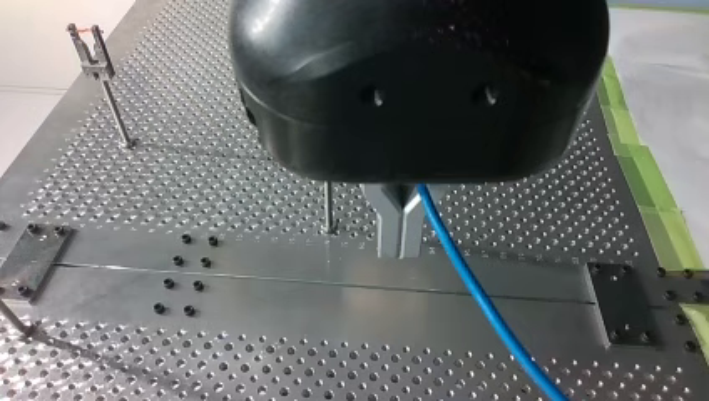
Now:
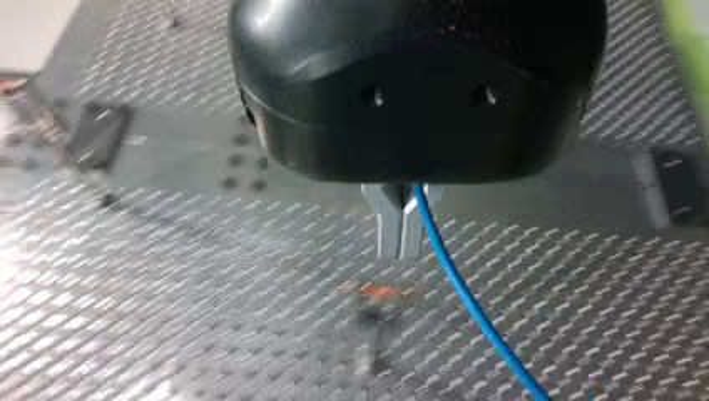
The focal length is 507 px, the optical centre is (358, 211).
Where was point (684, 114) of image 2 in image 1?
[622, 229]
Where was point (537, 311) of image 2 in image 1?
out of view
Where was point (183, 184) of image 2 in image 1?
[111, 312]
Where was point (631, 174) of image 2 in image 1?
[573, 290]
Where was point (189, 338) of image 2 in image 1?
out of view
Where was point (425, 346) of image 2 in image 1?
out of view
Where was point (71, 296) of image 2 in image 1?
out of view
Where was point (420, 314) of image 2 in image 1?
out of view
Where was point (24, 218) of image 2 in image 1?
out of view
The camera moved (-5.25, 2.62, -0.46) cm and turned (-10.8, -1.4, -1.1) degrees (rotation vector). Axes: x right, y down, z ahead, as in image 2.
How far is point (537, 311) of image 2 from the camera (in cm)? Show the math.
Same point in image 1: out of view, so can't triangulate
Depth ≈ 46.3 cm
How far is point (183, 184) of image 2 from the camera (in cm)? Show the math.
Same point in image 1: (111, 312)
Lens distortion: small
Corrected for the turn = (111, 312) rotated by (10.8, 1.4, 1.1) degrees = (130, 210)
Disparity in x = 130 - 183 = -53 px
Pixels from centre = 130 - 358 = -228 px
Depth = (focal length * move right - pixels from centre * move ahead) / disparity = (507 * (-5.25) - (-228) * (-0.46)) / (-53) = (-2661.75 - 104.88) / (-53) = -2766.63 / (-53) = 52.2 cm
